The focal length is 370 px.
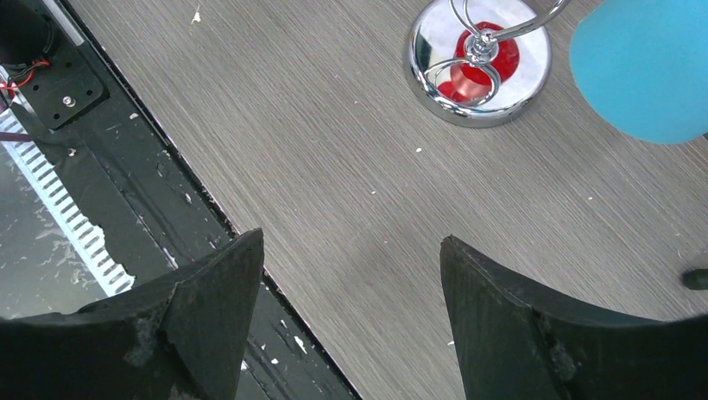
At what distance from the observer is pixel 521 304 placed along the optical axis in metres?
0.08

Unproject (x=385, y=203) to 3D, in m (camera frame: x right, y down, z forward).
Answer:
(0.031, 0.003, 0.367)

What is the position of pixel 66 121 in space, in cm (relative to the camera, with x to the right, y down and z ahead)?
(-29.4, -8.1, 38.0)

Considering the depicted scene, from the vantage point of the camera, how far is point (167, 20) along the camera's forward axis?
15.80 inches

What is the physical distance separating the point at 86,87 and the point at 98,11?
0.09 m

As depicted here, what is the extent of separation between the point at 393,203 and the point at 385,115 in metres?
0.09

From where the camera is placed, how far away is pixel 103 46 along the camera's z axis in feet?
1.31

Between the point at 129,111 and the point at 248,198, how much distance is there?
0.520 ft

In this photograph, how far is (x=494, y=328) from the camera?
0.303 feet

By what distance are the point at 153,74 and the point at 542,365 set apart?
1.441ft

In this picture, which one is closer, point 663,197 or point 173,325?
point 173,325

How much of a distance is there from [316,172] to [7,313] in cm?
32.5

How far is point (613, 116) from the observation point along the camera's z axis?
0.590ft

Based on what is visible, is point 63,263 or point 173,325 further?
point 63,263

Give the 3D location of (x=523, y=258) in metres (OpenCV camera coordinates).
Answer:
(0.163, 0.056, 0.355)

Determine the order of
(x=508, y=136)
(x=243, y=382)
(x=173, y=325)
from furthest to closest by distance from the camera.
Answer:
(x=508, y=136) > (x=243, y=382) > (x=173, y=325)

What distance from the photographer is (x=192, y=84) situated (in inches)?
15.35

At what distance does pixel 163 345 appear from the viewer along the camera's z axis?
0.246 ft

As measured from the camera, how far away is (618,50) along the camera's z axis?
16.2cm

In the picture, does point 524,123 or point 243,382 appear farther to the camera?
point 524,123

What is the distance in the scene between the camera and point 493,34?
34.0 cm

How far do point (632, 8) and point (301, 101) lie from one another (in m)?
0.29

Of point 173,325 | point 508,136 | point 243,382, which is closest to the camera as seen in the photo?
point 173,325
